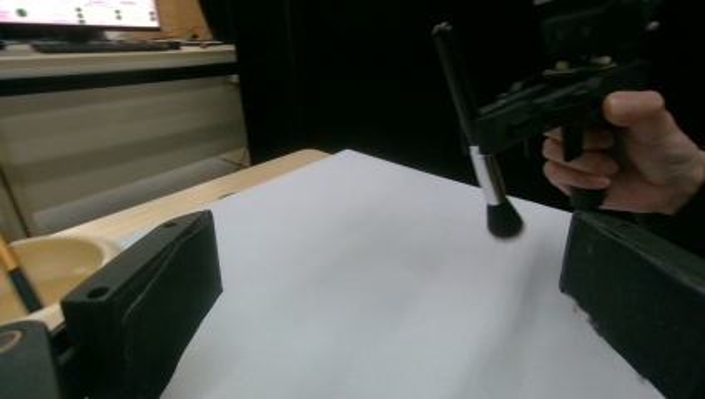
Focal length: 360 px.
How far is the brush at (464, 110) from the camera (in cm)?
22.9
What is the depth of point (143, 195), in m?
1.67
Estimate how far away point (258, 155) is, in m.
1.53
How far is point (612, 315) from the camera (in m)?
0.07
